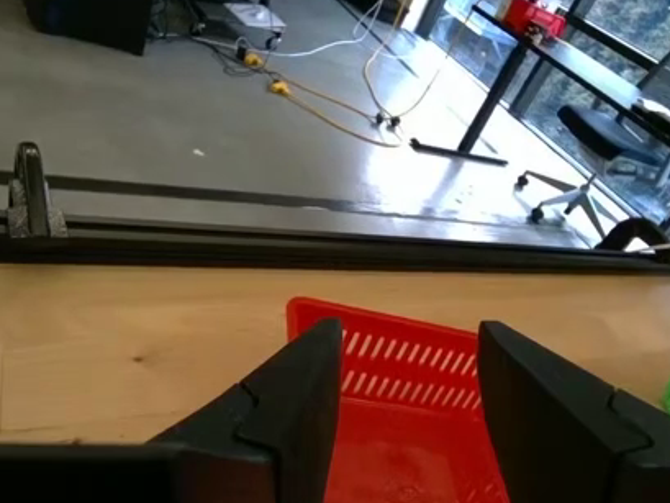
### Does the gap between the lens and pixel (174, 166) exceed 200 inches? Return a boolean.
False

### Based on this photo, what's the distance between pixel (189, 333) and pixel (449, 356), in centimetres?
Approximately 14 centimetres.

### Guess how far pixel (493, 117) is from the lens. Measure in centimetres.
That's 388 centimetres.

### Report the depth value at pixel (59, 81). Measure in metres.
Its depth is about 2.13 metres.

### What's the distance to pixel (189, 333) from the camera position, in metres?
That's 0.29 metres.

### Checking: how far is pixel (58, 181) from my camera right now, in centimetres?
It's roughly 167 centimetres from the lens.

